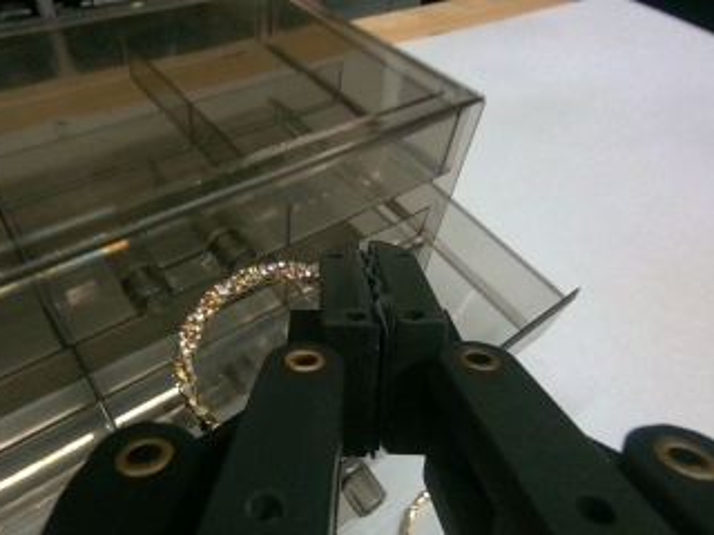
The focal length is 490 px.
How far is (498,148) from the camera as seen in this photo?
0.350 meters

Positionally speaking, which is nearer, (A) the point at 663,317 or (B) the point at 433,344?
(B) the point at 433,344

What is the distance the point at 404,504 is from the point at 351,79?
17.1cm

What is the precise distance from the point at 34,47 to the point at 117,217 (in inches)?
4.70

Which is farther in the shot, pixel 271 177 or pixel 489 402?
pixel 271 177

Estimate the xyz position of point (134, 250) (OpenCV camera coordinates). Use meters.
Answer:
(-0.055, -0.004, 0.115)

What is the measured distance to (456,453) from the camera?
0.071m

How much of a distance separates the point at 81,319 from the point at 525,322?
15.0 cm

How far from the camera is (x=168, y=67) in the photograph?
0.211 m

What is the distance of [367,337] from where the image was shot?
77 mm

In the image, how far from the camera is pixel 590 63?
1.516ft

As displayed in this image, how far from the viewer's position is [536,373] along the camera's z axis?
0.748 ft

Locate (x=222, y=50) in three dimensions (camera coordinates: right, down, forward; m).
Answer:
(-0.064, -0.103, 0.225)

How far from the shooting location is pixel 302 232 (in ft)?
0.518

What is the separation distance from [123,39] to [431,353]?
0.647 feet

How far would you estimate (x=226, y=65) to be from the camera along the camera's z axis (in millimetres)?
227

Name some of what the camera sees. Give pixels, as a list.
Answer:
- sparkling gold bracelet (213, 310)
